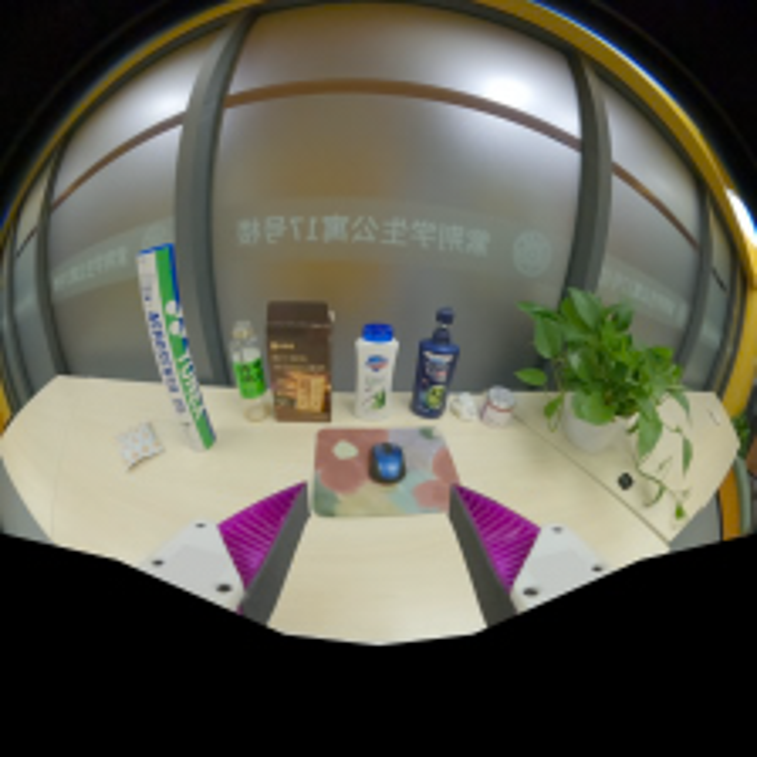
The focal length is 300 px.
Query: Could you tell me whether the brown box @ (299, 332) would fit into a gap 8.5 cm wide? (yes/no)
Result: No
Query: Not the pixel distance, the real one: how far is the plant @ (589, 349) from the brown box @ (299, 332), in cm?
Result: 55.6 cm
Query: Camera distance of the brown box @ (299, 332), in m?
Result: 0.493 m
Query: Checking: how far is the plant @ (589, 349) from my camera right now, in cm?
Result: 47.6 cm
